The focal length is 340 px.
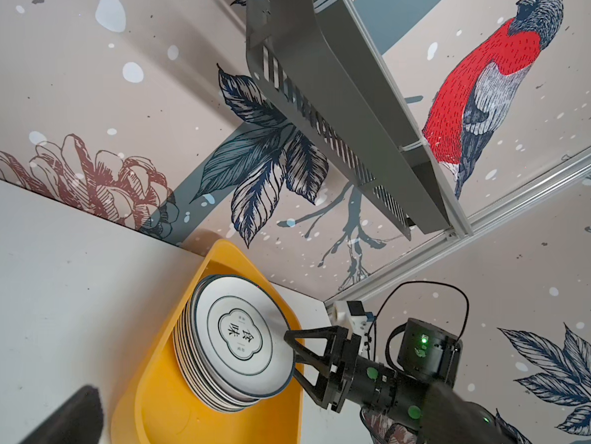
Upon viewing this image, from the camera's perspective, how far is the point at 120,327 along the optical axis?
414 millimetres

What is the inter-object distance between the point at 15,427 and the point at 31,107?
11.91 inches

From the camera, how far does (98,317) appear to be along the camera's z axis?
0.395 m

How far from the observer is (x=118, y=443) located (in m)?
0.329

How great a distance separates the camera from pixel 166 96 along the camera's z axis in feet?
1.308

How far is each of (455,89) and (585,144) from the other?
44.1 cm

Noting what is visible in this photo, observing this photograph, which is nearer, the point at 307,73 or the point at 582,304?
the point at 307,73

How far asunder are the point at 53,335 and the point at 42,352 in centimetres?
1.9

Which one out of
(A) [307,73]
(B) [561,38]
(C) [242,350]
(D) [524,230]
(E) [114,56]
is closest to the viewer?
(A) [307,73]

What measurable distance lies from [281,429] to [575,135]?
79.4 centimetres

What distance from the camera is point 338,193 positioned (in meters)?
0.673

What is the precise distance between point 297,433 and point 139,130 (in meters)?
0.446

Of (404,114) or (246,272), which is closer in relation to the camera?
(404,114)

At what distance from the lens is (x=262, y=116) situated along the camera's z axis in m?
0.473

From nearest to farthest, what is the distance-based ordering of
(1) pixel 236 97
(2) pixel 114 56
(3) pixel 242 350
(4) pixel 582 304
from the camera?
(2) pixel 114 56 < (1) pixel 236 97 < (3) pixel 242 350 < (4) pixel 582 304

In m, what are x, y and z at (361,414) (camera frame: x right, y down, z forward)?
(0.149, 0.421, 0.831)

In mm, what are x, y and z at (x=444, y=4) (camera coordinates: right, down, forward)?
(188, -260, 441)

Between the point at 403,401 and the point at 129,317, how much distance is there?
1.214 feet

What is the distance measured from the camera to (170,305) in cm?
50.3

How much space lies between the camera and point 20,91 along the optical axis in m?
0.330

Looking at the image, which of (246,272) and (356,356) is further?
(246,272)

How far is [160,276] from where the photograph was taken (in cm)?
51.6

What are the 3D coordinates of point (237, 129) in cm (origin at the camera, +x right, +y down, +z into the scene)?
(-8.5, -12.5, 47.5)
